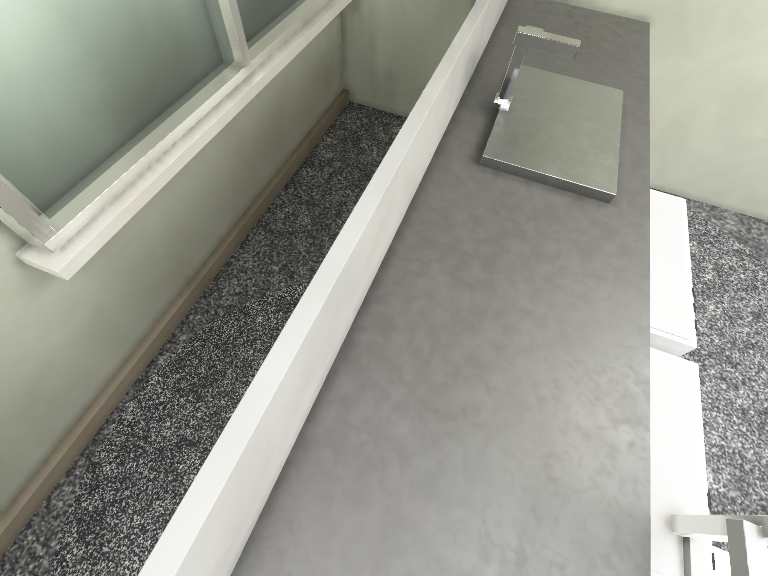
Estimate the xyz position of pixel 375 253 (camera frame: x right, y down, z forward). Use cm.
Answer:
(-2.1, -8.5, 90.9)

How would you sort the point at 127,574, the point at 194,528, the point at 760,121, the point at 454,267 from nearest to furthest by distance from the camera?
the point at 194,528, the point at 454,267, the point at 127,574, the point at 760,121

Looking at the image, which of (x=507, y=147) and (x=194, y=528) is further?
(x=507, y=147)

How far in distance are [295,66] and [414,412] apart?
2173mm

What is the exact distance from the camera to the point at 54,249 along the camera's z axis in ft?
3.698

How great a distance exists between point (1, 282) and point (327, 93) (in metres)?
2.230

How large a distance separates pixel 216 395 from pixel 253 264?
2.449 ft

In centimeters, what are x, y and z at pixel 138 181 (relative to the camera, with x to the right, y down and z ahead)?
(-86.6, -37.6, 130.2)

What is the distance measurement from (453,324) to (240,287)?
1.455 m

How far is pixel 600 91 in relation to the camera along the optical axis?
1.479 metres

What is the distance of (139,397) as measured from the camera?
1.700 meters

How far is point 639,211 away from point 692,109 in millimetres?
1613

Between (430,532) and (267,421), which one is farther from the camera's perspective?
(430,532)

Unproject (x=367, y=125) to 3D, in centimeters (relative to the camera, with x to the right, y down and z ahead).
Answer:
(-12.6, -124.4, 282.5)

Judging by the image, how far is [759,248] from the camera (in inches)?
94.42

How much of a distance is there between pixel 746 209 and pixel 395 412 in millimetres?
3091

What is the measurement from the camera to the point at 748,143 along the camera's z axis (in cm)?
221.2

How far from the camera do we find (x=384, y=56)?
258.9 cm

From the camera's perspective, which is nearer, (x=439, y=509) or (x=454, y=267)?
(x=439, y=509)

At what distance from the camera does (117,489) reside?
1509mm

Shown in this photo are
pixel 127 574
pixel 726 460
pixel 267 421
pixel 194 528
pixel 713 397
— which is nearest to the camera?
pixel 194 528

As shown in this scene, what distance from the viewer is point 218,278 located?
205.1 centimetres

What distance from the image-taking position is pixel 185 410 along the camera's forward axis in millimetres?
1682
